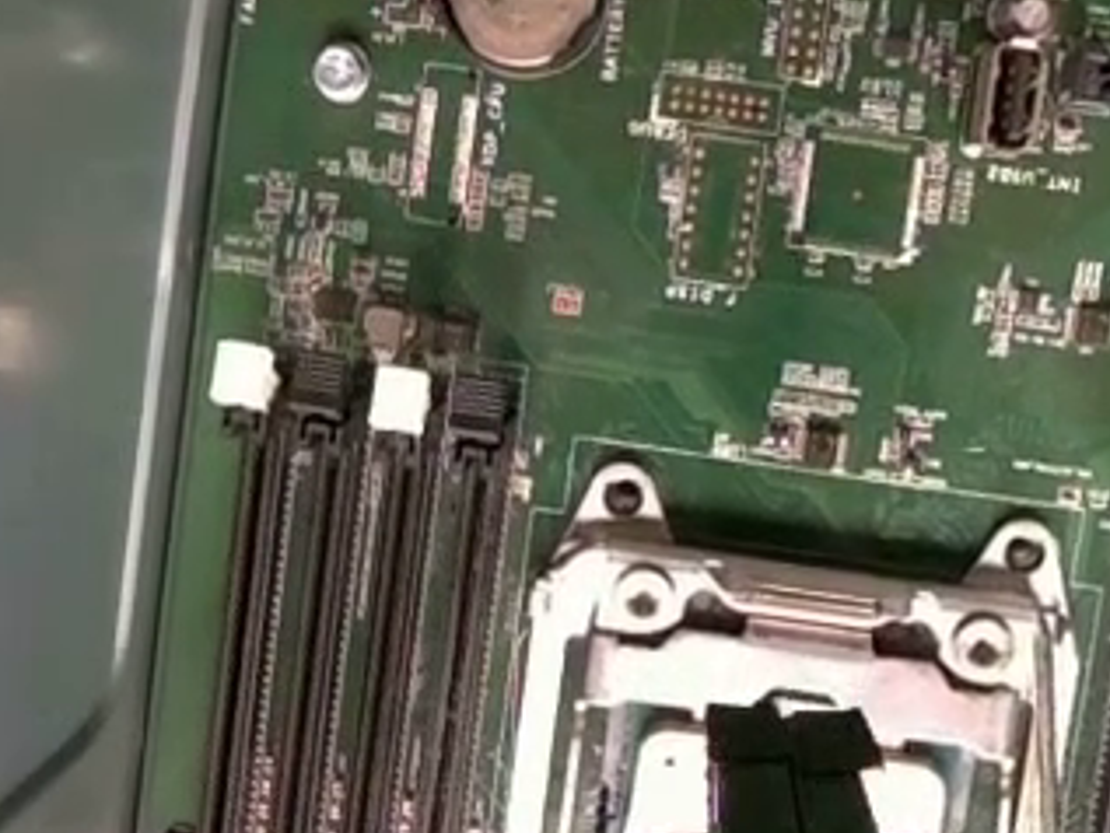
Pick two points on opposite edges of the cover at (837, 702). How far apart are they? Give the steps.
Actual size ≈ 7.5 cm
Endpoints: (523, 673), (1067, 724)
Apparent size = √((1067 - 523)² + (724 - 673)²) = 546 px
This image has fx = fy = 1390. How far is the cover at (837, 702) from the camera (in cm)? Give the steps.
Depth = focal length · actual size / apparent size = 1390 · 7.5 / 546 = 19.1 cm
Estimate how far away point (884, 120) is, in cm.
18.9
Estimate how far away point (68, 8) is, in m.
0.15
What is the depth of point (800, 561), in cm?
18.9
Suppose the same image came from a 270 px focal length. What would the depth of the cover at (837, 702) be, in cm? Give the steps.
Depth = focal length · actual size / apparent size = 270 · 7.5 / 546 = 3.7 cm
